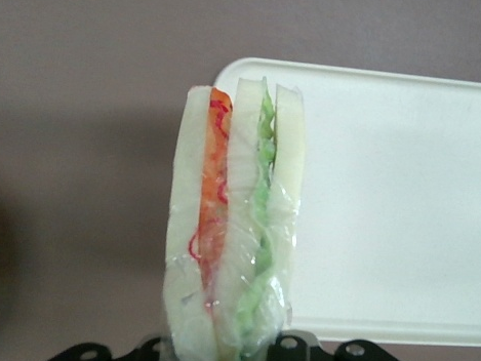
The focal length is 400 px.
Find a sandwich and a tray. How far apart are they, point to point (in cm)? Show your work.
Sandwich: at (228, 238), depth ≈ 12.3 cm
Tray: at (446, 218), depth ≈ 38.8 cm
Offset in the image plane ≈ 17.7 cm
Depth offset = 38.8 - 12.3 = 26.5 cm
Total distance = √(offset in the image plane² + depth offset²) = √(17.7² + 26.5²) = 31.9 cm
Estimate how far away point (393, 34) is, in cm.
34.5
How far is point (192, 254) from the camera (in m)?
0.121
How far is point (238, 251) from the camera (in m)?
0.121
